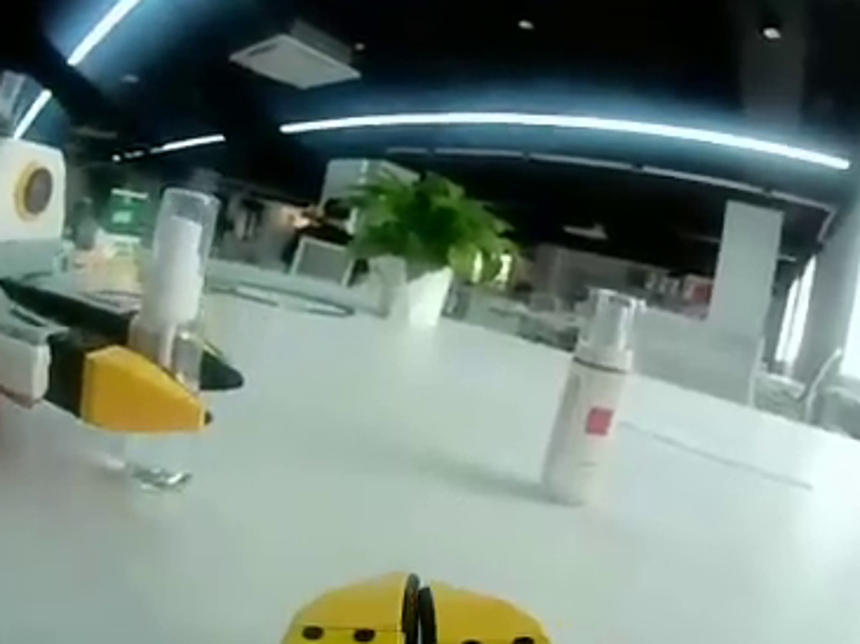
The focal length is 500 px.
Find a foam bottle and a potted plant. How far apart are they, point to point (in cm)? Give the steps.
Foam bottle: pixel (586, 398), depth ≈ 26.5 cm
Potted plant: pixel (417, 229), depth ≈ 92.4 cm
Gap in the image plane ≈ 26.7 cm
Depth gap = 92.4 - 26.5 = 65.9 cm
Total distance = √(gap in the image plane² + depth gap²) = √(26.7² + 65.9²) = 71.1 cm
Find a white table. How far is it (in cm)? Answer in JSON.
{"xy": [788, 586], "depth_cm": 18.9}
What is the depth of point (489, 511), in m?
0.247
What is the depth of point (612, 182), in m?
4.441
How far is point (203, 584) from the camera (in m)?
0.138
